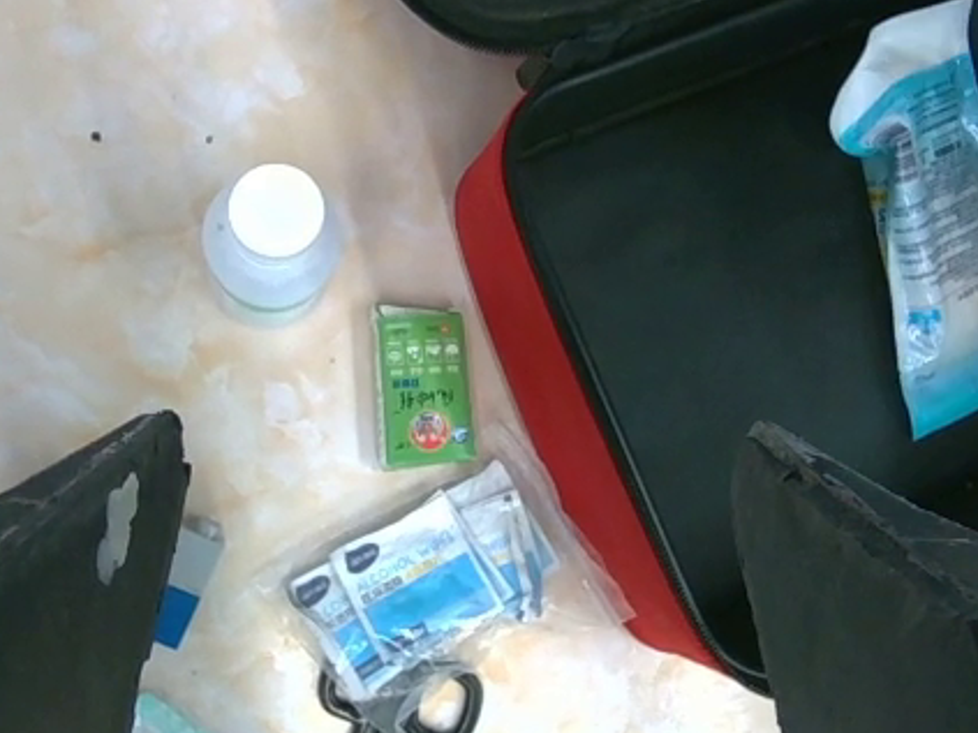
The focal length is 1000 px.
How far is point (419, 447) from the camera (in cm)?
38.0
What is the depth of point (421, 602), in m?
0.373
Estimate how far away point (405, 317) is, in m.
0.384
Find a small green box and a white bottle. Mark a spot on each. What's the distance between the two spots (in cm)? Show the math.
Small green box: pixel (421, 336), depth: about 38.4 cm
White bottle: pixel (271, 237), depth: about 29.6 cm
Difference across the image: about 5.2 cm
Depth difference = 38.4 - 29.6 = 8.8 cm
Total distance = sqrt(difference across the image^2 + depth difference^2) = sqrt(5.2^2 + 8.8^2) = 10.2 cm
